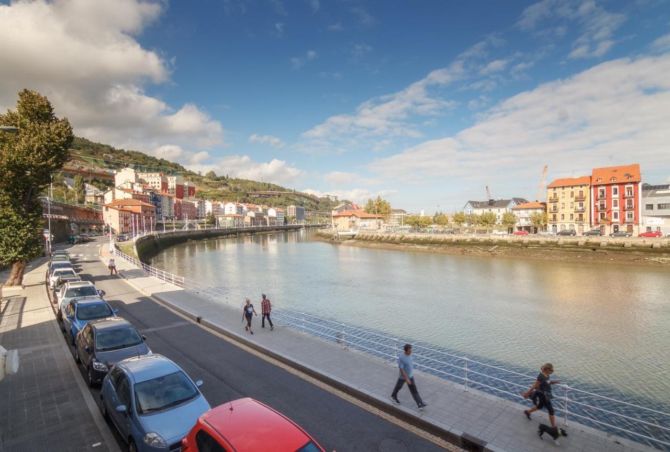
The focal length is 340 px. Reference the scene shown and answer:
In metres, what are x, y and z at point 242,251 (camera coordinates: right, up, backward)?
(-20.50, -5.66, -76.12)

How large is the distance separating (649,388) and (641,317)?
12.2 meters

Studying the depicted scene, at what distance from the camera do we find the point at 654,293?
29922 millimetres

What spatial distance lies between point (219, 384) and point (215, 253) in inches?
2574

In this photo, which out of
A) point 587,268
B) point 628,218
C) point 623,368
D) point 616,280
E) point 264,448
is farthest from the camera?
point 628,218

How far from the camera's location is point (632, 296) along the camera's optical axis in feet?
94.9

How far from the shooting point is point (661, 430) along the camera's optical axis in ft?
34.3

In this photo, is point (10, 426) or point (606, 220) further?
point (606, 220)

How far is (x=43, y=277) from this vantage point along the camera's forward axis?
1129 inches

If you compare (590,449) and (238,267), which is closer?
(590,449)

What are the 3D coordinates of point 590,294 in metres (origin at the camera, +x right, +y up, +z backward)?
(22.27, -5.93, -30.05)

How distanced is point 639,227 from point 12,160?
295ft

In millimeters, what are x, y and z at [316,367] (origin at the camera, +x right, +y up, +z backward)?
(-557, -4379, -10648)

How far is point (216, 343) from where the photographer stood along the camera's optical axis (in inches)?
521

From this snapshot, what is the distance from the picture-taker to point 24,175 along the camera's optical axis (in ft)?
72.1

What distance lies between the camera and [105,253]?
46000mm

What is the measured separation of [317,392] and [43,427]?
6.24m

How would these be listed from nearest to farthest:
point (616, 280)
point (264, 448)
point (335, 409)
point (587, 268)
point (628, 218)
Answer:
point (264, 448) < point (335, 409) < point (616, 280) < point (587, 268) < point (628, 218)

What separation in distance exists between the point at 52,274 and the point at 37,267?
14.3m

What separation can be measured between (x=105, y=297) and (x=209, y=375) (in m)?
15.4

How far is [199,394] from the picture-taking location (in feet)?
23.8

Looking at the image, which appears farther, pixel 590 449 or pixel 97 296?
pixel 97 296

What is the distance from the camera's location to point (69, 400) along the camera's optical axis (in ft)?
29.0
